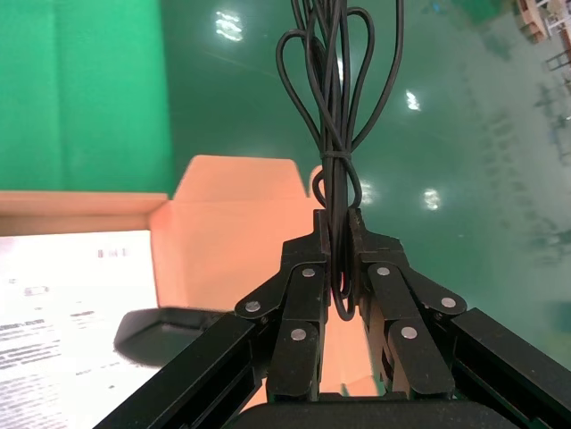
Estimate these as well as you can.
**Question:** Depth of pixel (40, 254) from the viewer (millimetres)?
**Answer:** approx. 356 millimetres

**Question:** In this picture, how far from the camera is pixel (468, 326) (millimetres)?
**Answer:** approx. 89 millimetres

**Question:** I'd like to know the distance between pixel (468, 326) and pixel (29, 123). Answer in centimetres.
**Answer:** approx. 42.9 centimetres

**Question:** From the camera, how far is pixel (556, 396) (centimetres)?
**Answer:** approx. 6.8 centimetres

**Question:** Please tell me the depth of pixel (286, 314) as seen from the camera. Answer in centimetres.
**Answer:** approx. 9.7 centimetres

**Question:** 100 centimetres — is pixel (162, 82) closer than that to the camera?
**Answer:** yes

